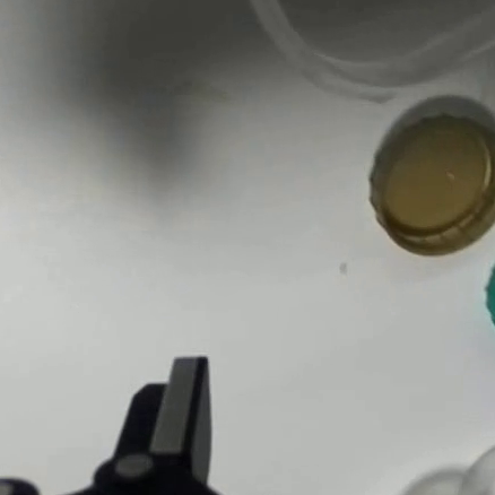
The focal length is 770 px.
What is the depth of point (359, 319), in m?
0.24
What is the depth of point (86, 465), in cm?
24.0
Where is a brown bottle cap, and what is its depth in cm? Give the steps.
Location: (441, 183)
Endpoints: (386, 233), (494, 126)
Size in pixels = sqrt((494 - 386)^2 + (233 - 126)^2) = 152 px
Actual size ≈ 4.3 cm
Distance from the camera = focal length * actual size / size in pixels = 770 * 4.3 / 152 = 21.8 cm
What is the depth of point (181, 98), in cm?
19.6
